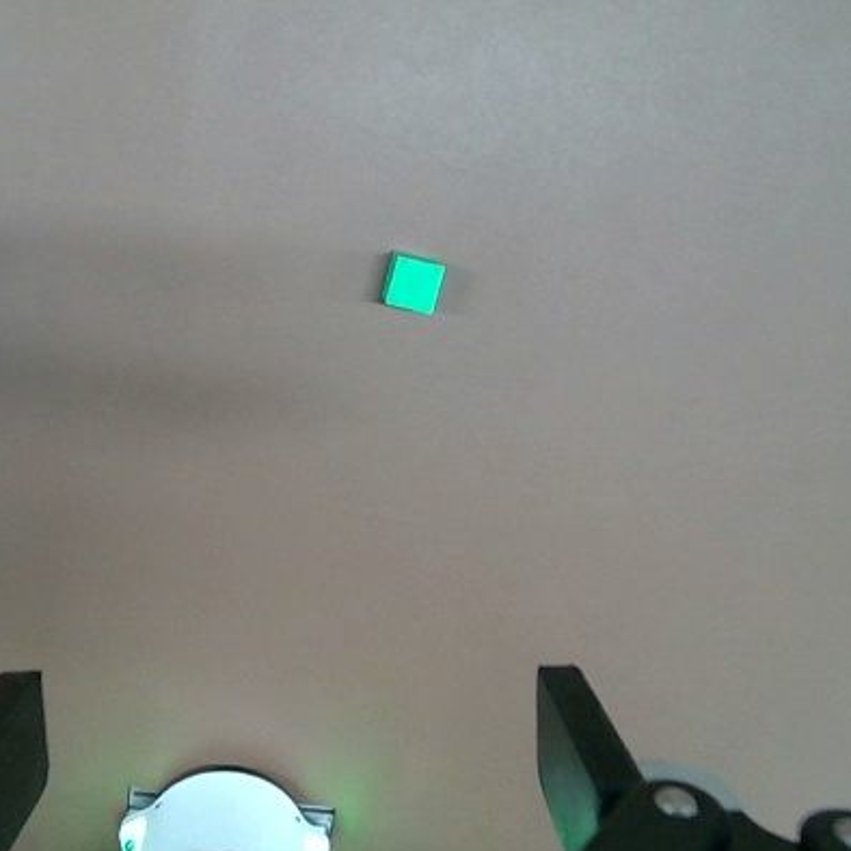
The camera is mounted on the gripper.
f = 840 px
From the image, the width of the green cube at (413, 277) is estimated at 3.7 cm.
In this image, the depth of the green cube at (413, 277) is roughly 59.5 cm.
